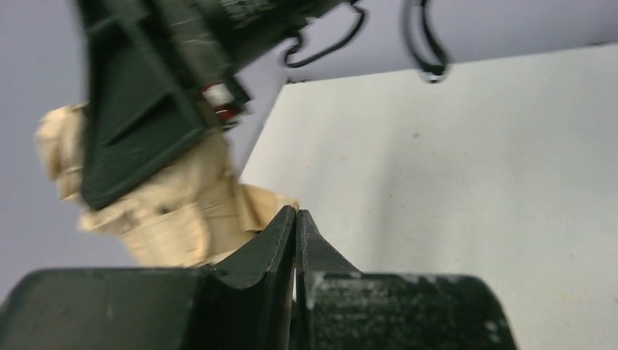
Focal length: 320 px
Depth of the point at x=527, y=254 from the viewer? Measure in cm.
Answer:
41.1
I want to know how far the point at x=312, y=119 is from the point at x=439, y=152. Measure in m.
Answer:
0.310
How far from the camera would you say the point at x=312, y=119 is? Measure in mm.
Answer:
749
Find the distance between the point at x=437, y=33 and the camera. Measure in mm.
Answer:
654
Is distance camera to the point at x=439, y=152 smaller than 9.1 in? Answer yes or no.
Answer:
no
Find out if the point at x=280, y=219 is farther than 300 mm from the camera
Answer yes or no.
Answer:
no
